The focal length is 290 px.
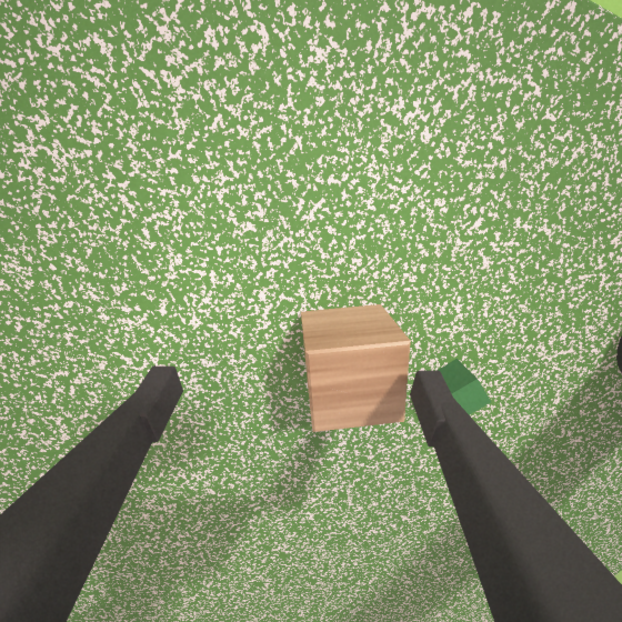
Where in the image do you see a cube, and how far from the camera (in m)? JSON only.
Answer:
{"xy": [354, 367], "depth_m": 0.132}

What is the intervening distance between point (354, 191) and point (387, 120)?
3.4 cm

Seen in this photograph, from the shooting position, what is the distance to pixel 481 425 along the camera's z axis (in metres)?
0.219

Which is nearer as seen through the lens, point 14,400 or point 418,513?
point 14,400

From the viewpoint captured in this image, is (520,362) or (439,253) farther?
(520,362)

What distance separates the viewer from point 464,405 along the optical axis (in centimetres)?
18.0

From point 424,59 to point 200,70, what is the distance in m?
0.099

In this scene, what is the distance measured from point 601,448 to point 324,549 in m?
0.251

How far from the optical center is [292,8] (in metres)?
0.119

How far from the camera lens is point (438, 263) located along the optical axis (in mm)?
167

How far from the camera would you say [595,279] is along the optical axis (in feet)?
0.585

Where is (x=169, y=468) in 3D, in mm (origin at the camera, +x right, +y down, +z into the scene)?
(-103, 115, 211)

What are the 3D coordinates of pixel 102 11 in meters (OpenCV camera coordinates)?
(-0.083, -0.119, 0.115)

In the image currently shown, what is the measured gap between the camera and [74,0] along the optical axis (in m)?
0.113

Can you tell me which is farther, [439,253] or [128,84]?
[439,253]

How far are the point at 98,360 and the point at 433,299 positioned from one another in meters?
0.205

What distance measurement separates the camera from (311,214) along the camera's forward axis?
0.151 metres

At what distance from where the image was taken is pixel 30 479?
20.5cm
